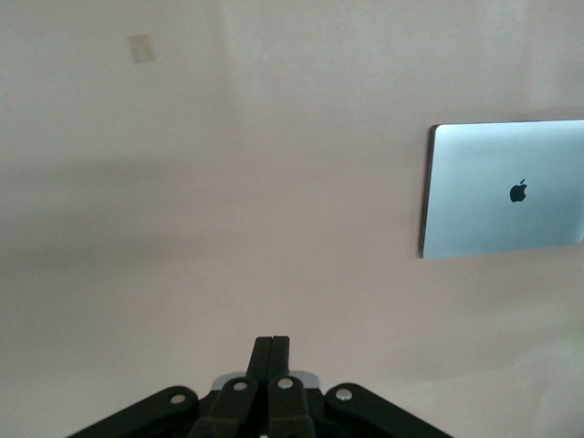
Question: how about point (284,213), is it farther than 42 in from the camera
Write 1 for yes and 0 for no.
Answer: 0

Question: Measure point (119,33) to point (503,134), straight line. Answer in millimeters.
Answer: approximately 533 mm

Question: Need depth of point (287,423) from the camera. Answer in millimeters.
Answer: approximately 91 mm

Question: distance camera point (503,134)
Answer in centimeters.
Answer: approximately 52.4 cm

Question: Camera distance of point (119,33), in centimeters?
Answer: approximately 40.1 cm

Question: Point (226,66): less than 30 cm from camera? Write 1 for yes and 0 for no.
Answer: 0

